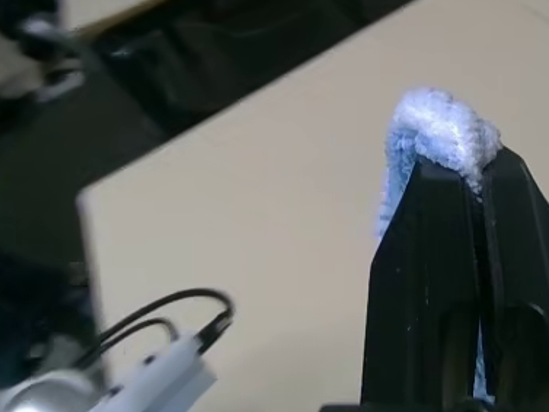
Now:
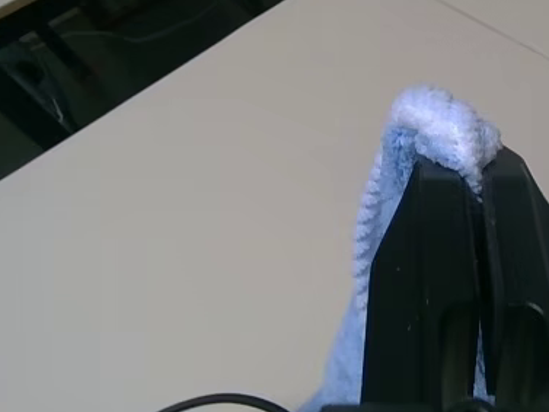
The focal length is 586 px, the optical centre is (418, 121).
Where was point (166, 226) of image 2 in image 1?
[287, 217]
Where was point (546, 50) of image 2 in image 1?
out of view
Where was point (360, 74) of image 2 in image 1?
[472, 90]
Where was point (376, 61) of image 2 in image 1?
[488, 78]
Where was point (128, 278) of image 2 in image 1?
[252, 262]
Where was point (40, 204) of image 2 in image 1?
[175, 186]
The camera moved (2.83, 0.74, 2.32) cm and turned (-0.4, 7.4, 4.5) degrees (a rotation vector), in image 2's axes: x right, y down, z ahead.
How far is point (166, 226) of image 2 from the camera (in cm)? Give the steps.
Match in image 1: (287, 217)
Lens distortion: small
Corrected for the turn = (287, 217) rotated by (0.4, -7.4, -4.5) degrees = (213, 230)
Disparity in x = 213 - 166 = 47 px
Pixels from centre = 213 - 418 = -205 px
Depth = (focal length * move right - pixels from centre * move ahead) / disparity = (586 * 2.83 - (-205) * 2.32) / 47 = (1658.38 - (-475.6)) / 47 = 2133.98 / 47 = 45.4 cm
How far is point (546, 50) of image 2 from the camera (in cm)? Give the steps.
Match in image 1: out of view, so can't triangulate
Depth: about 48.1 cm
